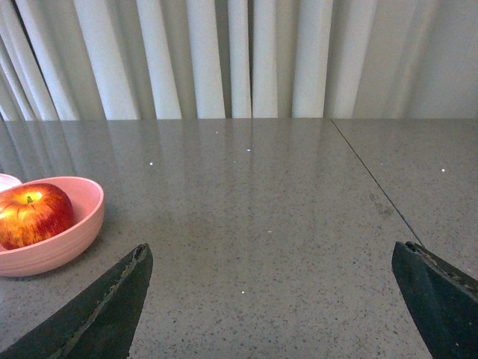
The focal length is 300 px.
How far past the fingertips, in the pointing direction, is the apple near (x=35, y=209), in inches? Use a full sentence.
Depth-wise, along the approach, the apple near (x=35, y=209) lies in front of the fingers by 6.2 in.
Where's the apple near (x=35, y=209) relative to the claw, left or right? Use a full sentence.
To bring the tool in line with the apple near (x=35, y=209), nudge it left.
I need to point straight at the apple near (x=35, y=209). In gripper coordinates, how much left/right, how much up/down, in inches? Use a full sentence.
The sideways and vertical offset from the gripper's axis to the apple near (x=35, y=209) is 8.1 in to the left and 3.8 in down.
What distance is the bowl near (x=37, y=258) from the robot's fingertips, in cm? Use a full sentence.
From the end effector fingertips to the bowl near (x=37, y=258) it is 24.8 cm.
